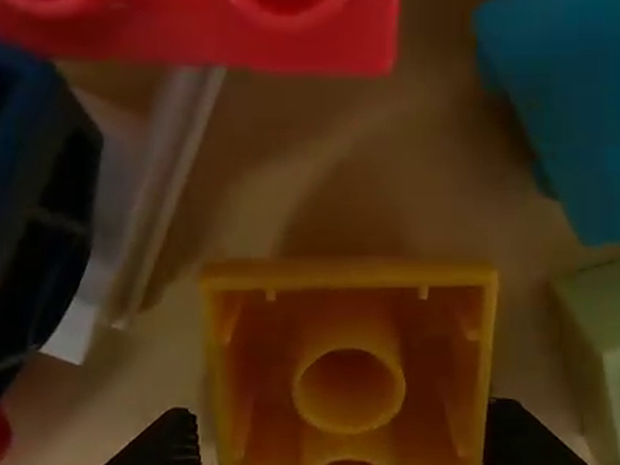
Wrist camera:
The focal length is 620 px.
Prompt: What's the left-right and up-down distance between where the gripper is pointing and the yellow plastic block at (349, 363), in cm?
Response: 0.1 cm to the right and 1.8 cm up.

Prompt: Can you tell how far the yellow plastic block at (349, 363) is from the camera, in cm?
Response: Depth: 8.3 cm.

